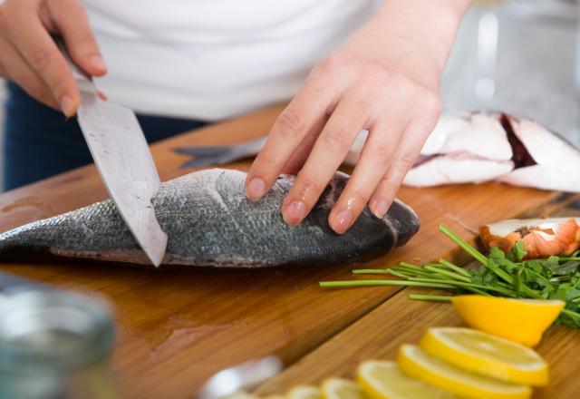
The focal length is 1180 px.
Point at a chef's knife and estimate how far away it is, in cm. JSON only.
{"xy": [120, 161], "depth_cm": 75.4}
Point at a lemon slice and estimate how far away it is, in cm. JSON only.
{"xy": [487, 355], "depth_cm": 61.5}
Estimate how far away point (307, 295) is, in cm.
72.5
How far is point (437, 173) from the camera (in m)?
0.894
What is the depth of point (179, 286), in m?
0.733
